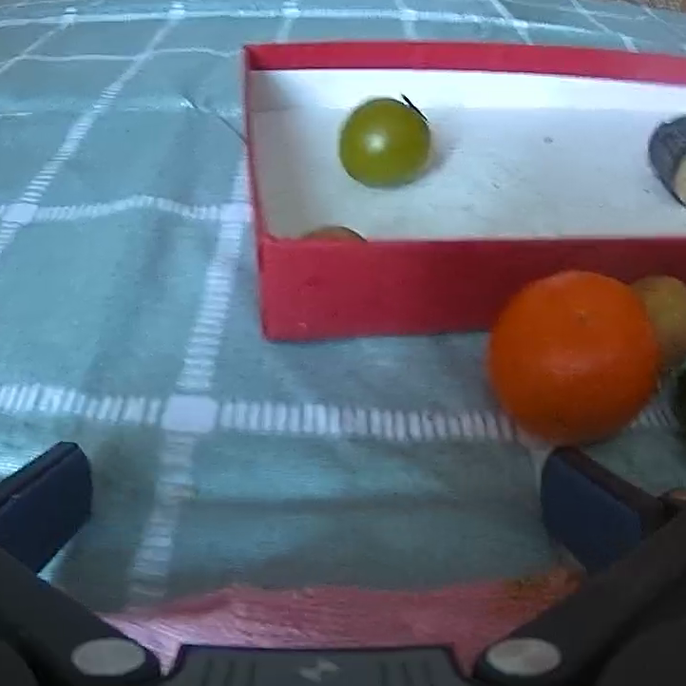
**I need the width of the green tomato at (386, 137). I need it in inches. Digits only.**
1.3

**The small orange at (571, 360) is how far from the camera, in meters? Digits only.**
0.153

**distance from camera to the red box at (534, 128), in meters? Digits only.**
0.327

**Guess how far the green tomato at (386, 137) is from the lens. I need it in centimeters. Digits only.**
25.6

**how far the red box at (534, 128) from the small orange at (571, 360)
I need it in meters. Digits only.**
0.203

